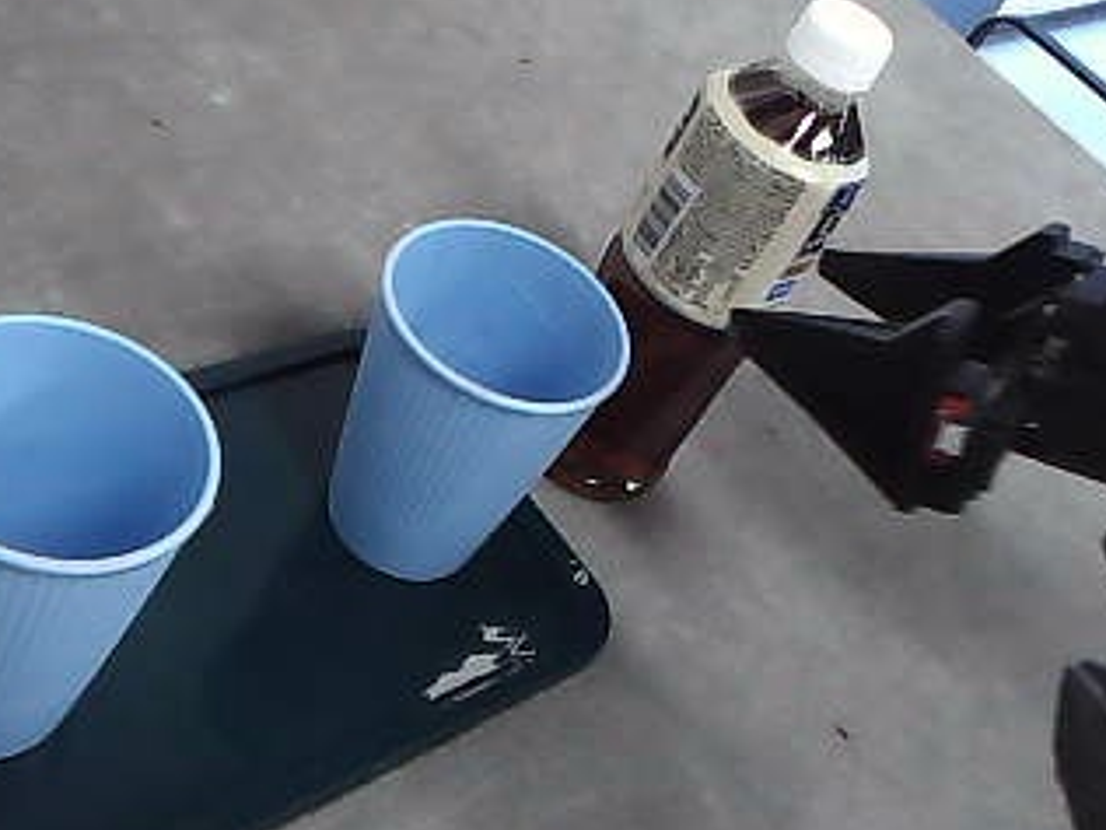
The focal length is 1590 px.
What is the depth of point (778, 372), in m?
0.51
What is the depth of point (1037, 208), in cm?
91.6
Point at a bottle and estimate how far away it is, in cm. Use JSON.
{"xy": [761, 169], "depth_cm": 49.6}
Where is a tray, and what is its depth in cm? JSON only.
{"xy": [281, 670], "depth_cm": 50.3}
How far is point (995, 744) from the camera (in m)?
0.60
